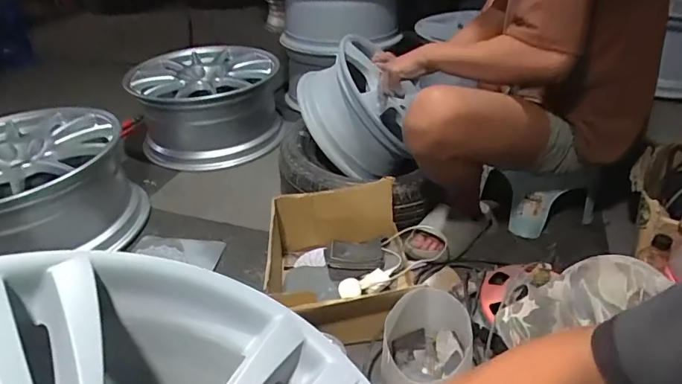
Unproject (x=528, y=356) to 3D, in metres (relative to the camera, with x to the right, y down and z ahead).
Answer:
(0.138, 0.122, 0.342)

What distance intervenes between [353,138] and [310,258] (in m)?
0.30

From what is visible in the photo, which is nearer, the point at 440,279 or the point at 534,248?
the point at 440,279

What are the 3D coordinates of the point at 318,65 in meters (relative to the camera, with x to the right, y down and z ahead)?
(-0.079, -0.441, 1.622)

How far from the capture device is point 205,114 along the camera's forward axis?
1.35m

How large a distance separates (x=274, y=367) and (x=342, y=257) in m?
0.56

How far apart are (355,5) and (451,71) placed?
0.68 m

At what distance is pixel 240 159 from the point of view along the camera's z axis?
4.774ft

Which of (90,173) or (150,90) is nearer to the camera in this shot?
(90,173)

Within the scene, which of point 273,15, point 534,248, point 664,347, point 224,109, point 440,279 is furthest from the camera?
point 273,15

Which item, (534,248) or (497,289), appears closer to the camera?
(497,289)

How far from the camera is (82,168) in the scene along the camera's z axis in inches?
42.42

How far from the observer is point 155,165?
149.0 cm

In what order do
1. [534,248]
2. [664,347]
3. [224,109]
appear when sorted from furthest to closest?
1. [224,109]
2. [534,248]
3. [664,347]

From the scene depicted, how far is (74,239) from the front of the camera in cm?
113.1

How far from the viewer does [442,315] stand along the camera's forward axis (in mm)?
789

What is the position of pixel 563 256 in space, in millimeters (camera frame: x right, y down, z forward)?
(521, 151, 1089)

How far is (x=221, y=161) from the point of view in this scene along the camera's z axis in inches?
56.56

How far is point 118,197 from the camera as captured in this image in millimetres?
1191

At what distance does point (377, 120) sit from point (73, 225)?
769 mm

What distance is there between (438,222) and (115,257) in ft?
2.47

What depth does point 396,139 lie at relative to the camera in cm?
111.9

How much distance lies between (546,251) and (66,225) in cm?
115.7
